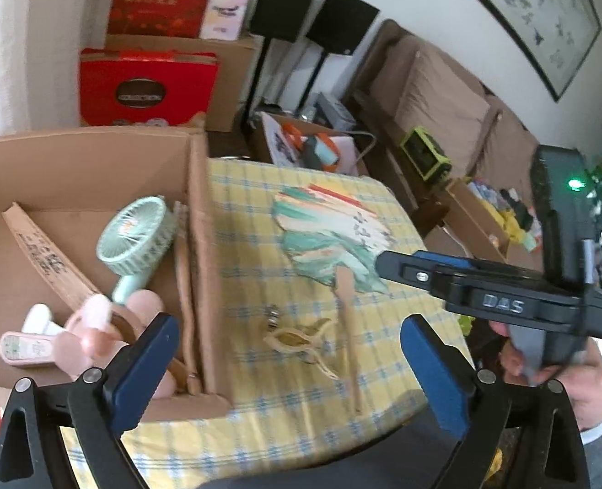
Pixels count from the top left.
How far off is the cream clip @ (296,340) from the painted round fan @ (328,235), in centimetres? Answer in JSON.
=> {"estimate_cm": 16.8}
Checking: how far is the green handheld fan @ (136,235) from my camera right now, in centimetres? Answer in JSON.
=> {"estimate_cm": 22.7}
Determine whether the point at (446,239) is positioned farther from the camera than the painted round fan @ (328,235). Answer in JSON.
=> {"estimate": true}
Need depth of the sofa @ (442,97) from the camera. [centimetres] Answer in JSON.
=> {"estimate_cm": 87.7}
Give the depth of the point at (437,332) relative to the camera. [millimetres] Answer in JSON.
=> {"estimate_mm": 380}
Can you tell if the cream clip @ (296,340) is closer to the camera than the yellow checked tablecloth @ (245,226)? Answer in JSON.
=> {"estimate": true}
